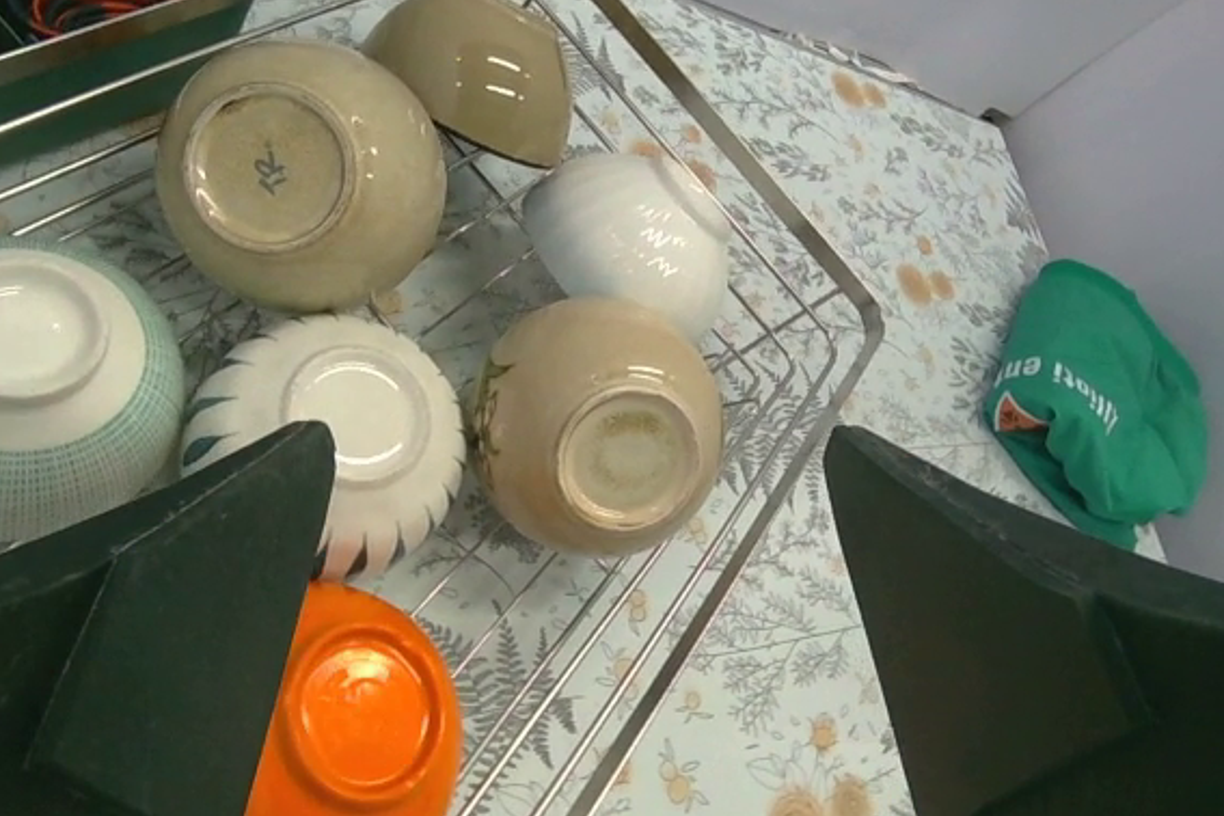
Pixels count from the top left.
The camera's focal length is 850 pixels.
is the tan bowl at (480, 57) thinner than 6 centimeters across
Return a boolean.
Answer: false
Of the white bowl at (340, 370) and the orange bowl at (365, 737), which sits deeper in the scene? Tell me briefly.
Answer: The white bowl is deeper.
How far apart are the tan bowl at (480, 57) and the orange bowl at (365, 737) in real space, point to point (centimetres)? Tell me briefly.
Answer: Just about 27.8 centimeters.
